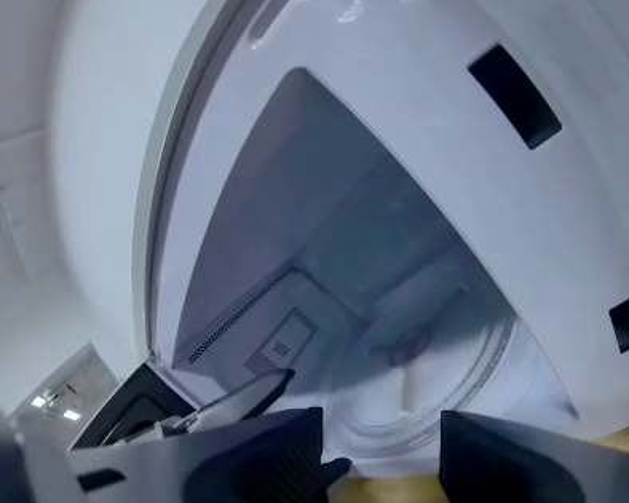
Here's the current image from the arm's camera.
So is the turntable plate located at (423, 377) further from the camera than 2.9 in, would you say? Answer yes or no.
yes

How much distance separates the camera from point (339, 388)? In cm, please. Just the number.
28.3

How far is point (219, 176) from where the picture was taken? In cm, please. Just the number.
8.7

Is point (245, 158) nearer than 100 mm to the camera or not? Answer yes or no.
yes

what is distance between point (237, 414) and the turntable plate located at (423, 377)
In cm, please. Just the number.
15.1

